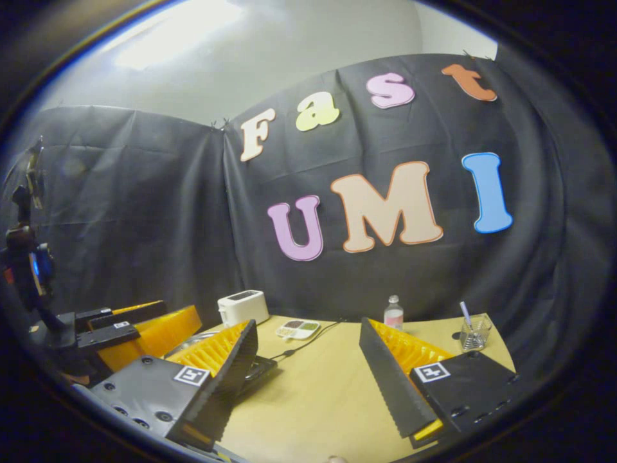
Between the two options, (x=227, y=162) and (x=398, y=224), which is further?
(x=227, y=162)

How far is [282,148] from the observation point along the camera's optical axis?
0.902 metres

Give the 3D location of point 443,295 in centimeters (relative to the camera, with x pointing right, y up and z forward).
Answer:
(48.8, -25.8, 59.5)

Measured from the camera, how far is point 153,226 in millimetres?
840

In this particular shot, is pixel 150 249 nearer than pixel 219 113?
Yes

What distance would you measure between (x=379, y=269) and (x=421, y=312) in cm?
25.9

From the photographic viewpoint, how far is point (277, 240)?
0.935 metres

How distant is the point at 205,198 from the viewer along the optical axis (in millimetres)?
1018

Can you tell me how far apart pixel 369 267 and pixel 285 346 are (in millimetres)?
443

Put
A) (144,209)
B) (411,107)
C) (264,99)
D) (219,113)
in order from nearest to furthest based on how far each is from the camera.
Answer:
(411,107) < (144,209) < (264,99) < (219,113)

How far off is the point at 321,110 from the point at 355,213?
1.811 ft

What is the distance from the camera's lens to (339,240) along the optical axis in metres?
0.779

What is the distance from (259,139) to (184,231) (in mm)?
665

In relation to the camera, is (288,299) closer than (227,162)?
Yes

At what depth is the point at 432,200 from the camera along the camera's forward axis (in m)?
0.591

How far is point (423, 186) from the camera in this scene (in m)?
0.602

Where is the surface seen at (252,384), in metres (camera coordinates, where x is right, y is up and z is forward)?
(-0.147, -0.453, 0.379)

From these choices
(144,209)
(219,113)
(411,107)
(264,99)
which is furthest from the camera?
(219,113)

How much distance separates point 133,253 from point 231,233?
2.059ft

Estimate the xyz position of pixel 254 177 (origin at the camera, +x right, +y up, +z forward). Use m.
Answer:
(-0.281, 0.318, 1.010)

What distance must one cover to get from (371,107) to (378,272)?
29.17 inches

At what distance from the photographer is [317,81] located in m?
0.772

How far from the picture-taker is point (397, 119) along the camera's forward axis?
2.024 feet
